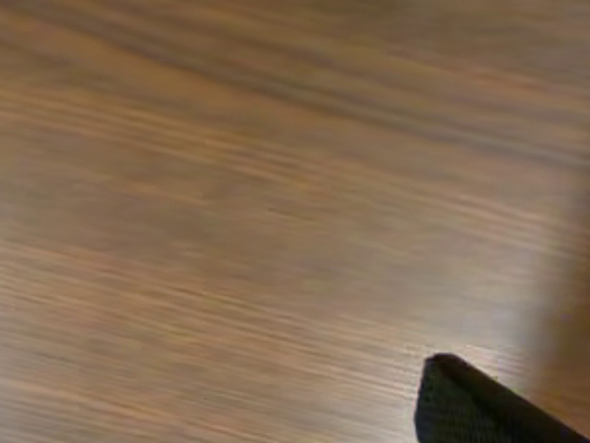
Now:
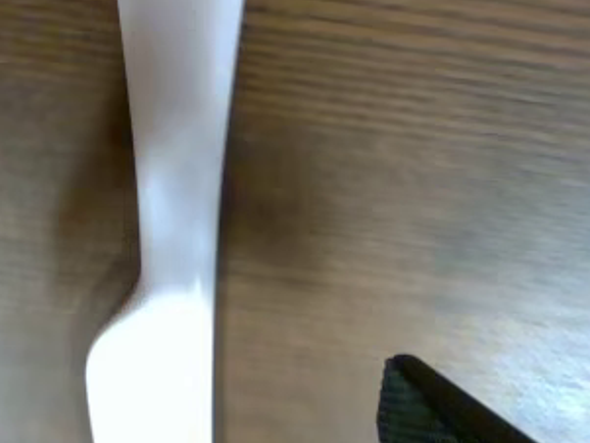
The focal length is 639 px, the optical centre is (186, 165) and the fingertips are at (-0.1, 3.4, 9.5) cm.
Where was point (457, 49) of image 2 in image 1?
[31, 121]
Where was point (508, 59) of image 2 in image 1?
[58, 128]
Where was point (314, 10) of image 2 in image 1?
out of view
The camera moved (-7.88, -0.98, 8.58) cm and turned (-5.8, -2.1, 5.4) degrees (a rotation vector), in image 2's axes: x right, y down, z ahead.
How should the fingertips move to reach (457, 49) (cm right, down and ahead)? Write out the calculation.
Match in image 1: (31, 121)
Lens distortion: small
Without the rotation = (31, 121) rotated by (5.8, 2.1, -5.4) degrees = (48, 70)
Shift in x = 48 − 457 = -409 px
Pixels from centre = 48 − 186 = -138 px
Depth = (focal length × move right − pixels from centre × move ahead) ÷ shift = (639 × (-7.88) − (-138) × 8.58) ÷ (-409) = (-5035.32 − (-1184.04)) ÷ (-409) = -3851.28 ÷ (-409) = 9.4 cm
Right of the camera = (x − centre x) × depth ÷ focal length = (457 − 186) × 9.4 ÷ 639 = 4.0 cm
Down from the camera = (y − centre y) × depth ÷ focal length = (49 − 165) × 9.4 ÷ 639 = -1.7 cm
Offset = (right, down, depth) − fingertips = (4.0, -1.7, 9.4) − (-0.1, 3.4, 9.5) = (4.1, -5.1, -0.1) cm
Is that point where the fingertips would close? no
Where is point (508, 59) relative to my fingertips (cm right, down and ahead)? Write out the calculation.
Match in image 1: (58, 128)
Lens distortion: small
Without the rotation = (58, 128) rotated by (5.8, 2.1, -5.4) degrees = (75, 74)
Shift in x = 75 − 508 = -433 px
Pixels from centre = 75 − 186 = -111 px
Depth = (focal length × move right − pixels from centre × move ahead) ÷ shift = (639 × (-7.88) − (-111) × 8.58) ÷ (-433) = (-5035.32 − (-952.38)) ÷ (-433) = -4082.94 ÷ (-433) = 9.4 cm
Right of the camera = (x − centre x) × depth ÷ focal length = (508 − 186) × 9.4 ÷ 639 = 4.7 cm
Down from the camera = (y − centre y) × depth ÷ focal length = (59 − 165) × 9.4 ÷ 639 = -1.6 cm
Offset = (right, down, depth) − fingertips = (4.7, -1.6, 9.4) − (-0.1, 3.4, 9.5) = (4.8, -5.0, -0.1) cm
Is that point where the fingertips would close? no
